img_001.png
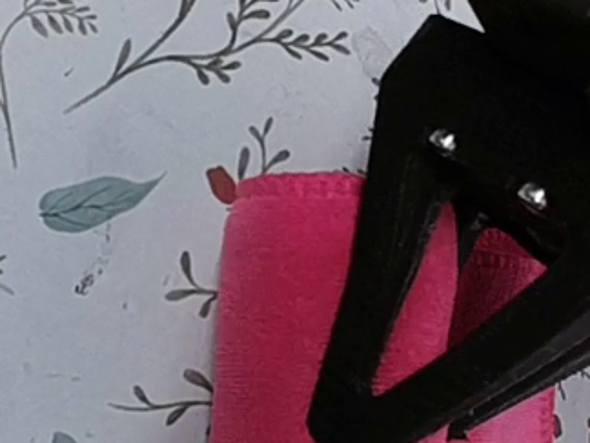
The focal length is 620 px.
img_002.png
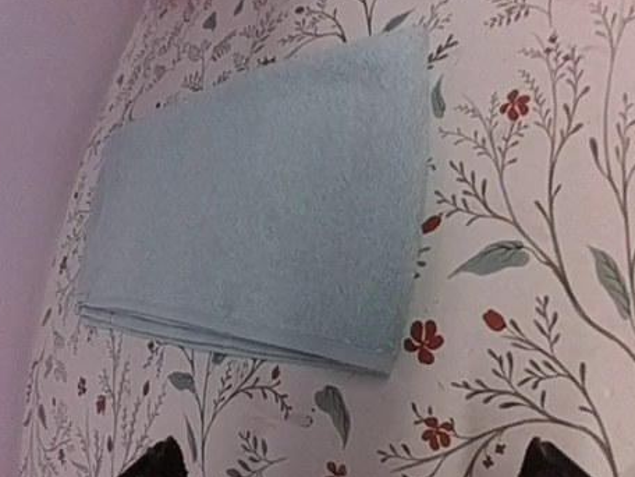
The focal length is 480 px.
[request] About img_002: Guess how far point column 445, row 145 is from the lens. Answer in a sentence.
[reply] The photo places point column 445, row 145 at a depth of 199 millimetres.
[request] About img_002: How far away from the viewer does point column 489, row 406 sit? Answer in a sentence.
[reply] Along the camera's viewing axis, point column 489, row 406 is 153 millimetres out.
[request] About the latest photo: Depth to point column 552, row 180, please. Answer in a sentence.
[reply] Point column 552, row 180 is at a depth of 164 millimetres.
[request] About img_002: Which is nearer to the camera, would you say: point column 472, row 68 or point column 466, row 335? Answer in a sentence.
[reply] For point column 472, row 68 versus point column 466, row 335, closer to the camera is point column 466, row 335.
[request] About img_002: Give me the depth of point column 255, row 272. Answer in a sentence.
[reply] Looking through the camera, point column 255, row 272 is about 229 millimetres away.
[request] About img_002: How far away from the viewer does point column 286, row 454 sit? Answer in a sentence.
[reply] The depth of point column 286, row 454 is 200 millimetres.
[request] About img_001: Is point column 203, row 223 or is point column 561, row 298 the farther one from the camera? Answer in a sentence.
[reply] Comparing point column 203, row 223 with point column 561, row 298, the object at greater depth is point column 203, row 223.
